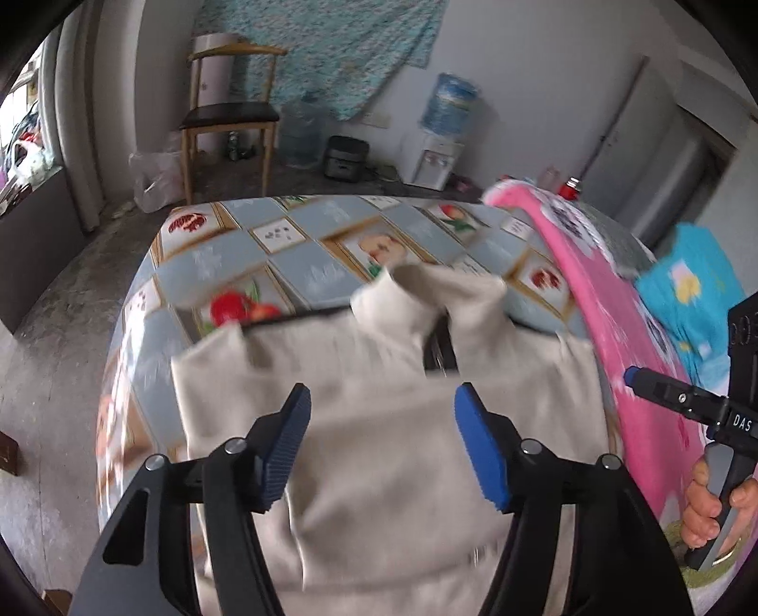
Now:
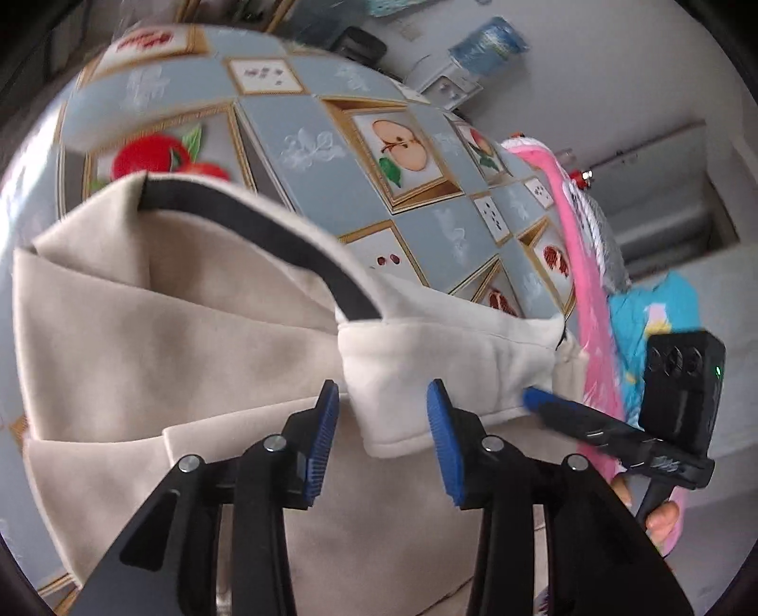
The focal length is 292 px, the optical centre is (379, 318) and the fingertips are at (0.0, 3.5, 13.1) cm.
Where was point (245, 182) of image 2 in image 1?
[290, 311]
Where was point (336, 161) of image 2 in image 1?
[340, 280]
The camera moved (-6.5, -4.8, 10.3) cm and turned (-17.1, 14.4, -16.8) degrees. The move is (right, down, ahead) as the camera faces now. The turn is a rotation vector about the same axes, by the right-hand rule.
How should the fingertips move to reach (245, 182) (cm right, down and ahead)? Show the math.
Same point in image 1: (290, 311)
Lens distortion: too large to triangulate
Estimated depth ≈ 14.4 cm
Right of the camera ≈ -7.8 cm
Down from the camera ≈ -8.0 cm
Offset = (right, down, depth) − fingertips = (-7.8, -8.0, 14.4) − (0.0, 3.5, 13.1) = (-7.8, -11.5, 1.3) cm
Between the fingers? no
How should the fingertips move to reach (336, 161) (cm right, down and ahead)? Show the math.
Same point in image 1: (340, 280)
Lens distortion: too large to triangulate
Estimated depth ≈ 19.0 cm
Right of the camera ≈ -3.1 cm
Down from the camera ≈ -11.5 cm
Offset = (right, down, depth) − fingertips = (-3.1, -11.5, 19.0) − (0.0, 3.5, 13.1) = (-3.1, -15.0, 5.9) cm
Between the fingers? no
